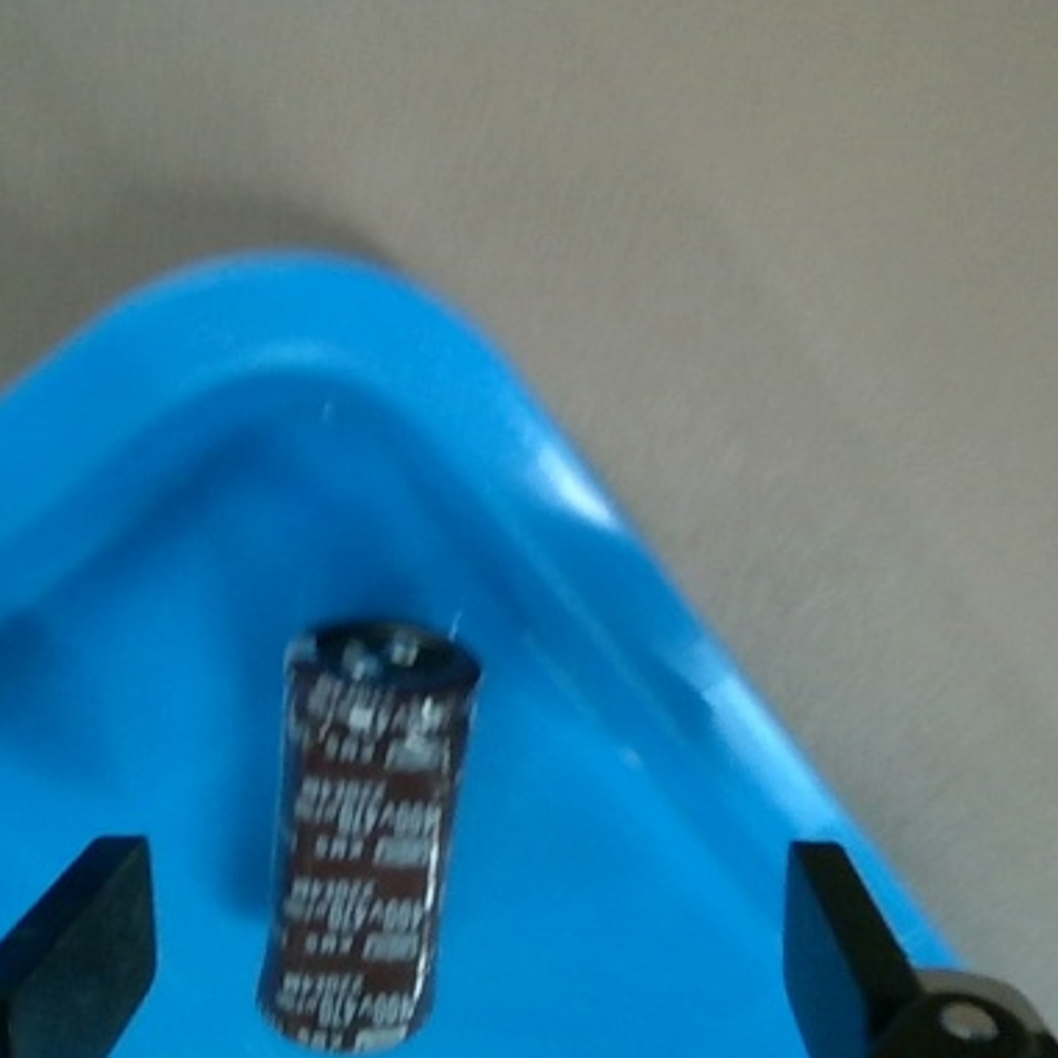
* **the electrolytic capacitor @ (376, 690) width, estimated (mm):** 25
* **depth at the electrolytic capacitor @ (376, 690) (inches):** 6
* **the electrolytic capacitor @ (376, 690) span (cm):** 7
